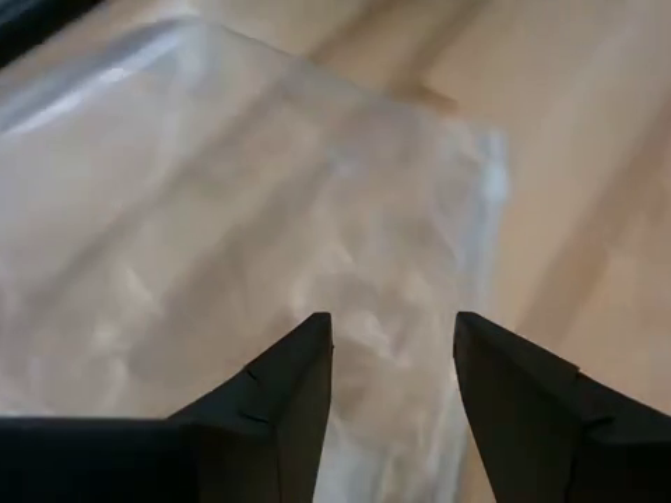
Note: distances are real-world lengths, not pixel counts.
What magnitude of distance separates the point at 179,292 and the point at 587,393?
15.9cm

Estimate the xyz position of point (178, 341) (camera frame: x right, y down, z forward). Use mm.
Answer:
(-61, 35, 176)

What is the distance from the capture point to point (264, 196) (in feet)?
0.697

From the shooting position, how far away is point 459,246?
0.192m

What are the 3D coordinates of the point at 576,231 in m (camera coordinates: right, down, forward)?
(0.104, -0.009, 0.193)

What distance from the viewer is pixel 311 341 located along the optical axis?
0.284ft

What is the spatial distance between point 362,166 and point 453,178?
43mm

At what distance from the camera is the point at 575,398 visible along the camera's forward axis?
63 mm

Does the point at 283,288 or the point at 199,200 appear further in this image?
the point at 199,200

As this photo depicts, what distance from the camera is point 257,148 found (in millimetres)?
229

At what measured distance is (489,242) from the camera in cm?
19.2

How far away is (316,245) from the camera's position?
196 mm

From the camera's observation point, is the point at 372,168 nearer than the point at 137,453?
No

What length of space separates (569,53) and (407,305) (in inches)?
7.40

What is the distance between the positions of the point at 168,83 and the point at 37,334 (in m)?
0.155

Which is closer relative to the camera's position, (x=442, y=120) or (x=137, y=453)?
(x=137, y=453)

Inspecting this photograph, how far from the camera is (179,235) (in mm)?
203

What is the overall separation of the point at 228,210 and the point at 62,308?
0.262ft

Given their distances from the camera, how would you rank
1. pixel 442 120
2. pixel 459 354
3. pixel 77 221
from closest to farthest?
pixel 459 354 < pixel 77 221 < pixel 442 120

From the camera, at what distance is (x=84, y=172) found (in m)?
0.227

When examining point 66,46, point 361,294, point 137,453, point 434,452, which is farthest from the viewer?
point 66,46

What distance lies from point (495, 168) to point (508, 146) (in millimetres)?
17

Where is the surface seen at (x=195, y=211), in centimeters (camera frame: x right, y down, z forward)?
(-6.5, -1.8, 20.9)
